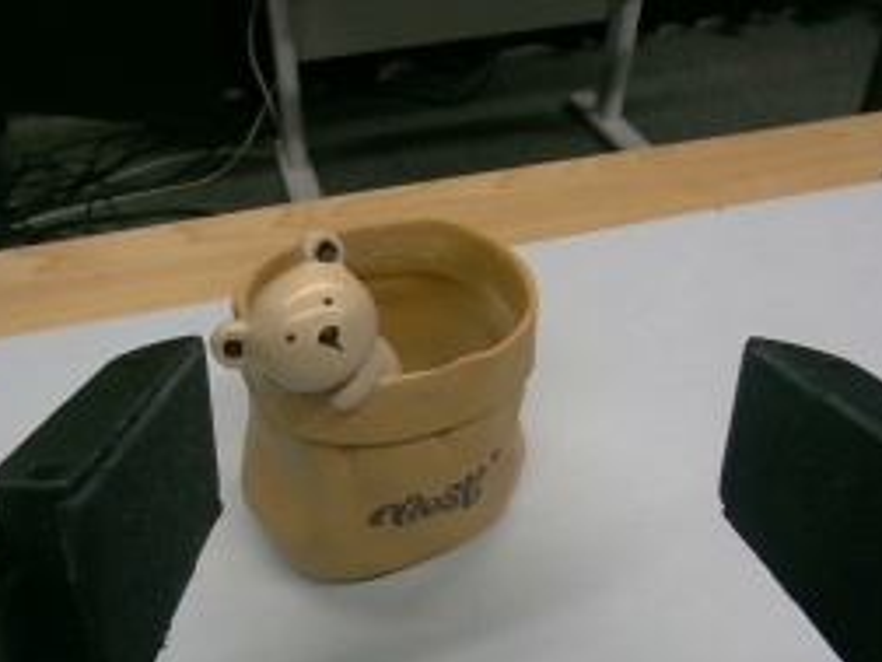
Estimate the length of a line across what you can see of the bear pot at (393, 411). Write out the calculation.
Physical size ≈ 9.7 cm
Opposite edges: (355, 229), (425, 558)
Size in the image = √((425 − 355)² + (558 − 229)²) = 336 px
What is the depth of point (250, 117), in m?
1.747
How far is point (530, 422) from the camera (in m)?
0.274
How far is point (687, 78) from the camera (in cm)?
200.4
